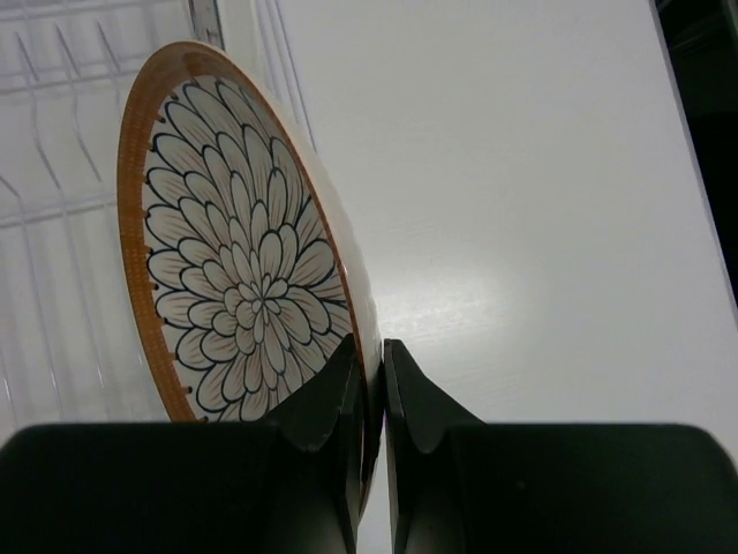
| the spot at pixel 66,373 depth value | 346 millimeters. |
| the spot at pixel 148,298 camera range | 254 millimeters. |
| distance from camera to the spot at pixel 603,359 | 407 millimeters. |
